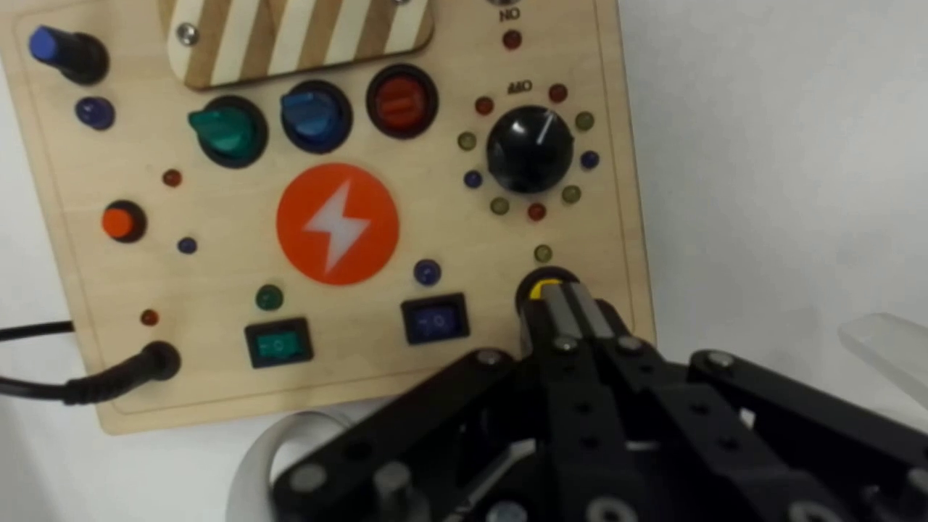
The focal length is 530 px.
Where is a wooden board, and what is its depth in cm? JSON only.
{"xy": [95, 167], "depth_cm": 17.5}
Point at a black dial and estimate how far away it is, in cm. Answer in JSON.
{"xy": [530, 143], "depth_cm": 15.9}
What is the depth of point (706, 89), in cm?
19.1
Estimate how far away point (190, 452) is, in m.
0.22
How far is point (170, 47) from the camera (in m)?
0.16
